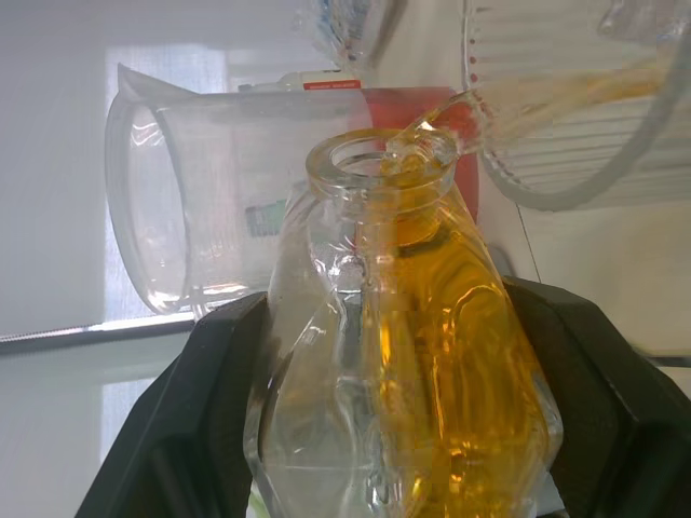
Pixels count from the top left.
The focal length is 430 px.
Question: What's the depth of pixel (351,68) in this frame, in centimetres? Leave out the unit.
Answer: 58.2

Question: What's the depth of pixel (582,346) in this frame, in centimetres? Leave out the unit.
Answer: 6.6

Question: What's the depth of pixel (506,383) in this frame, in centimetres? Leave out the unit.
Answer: 6.9

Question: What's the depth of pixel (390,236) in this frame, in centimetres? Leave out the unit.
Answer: 8.4

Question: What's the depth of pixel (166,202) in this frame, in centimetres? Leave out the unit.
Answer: 29.6

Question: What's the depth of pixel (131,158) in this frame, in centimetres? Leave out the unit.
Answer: 28.8

